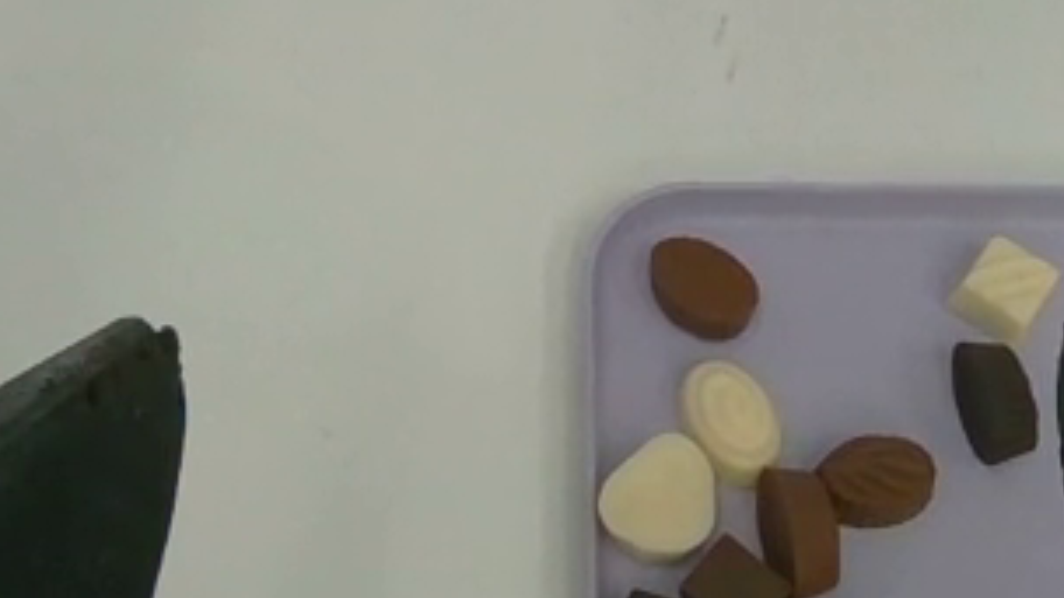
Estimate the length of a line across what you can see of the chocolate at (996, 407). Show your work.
Actual span ≈ 3.4 cm
Edges: (981, 345), (1010, 461)
Span in the image = √((1010 - 981)² + (461 - 345)²) = 120 px
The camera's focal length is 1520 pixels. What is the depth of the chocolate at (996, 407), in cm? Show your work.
Distance from the camera = focal length · actual span / span in the image = 1520 · 3.4 / 120 = 43.1 cm
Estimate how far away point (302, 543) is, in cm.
41.4
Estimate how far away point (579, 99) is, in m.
0.50
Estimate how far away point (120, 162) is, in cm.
47.7
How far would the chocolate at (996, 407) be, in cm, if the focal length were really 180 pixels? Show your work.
Distance from the camera = focal length · actual span / span in the image = 180 · 3.4 / 120 = 5.1 cm
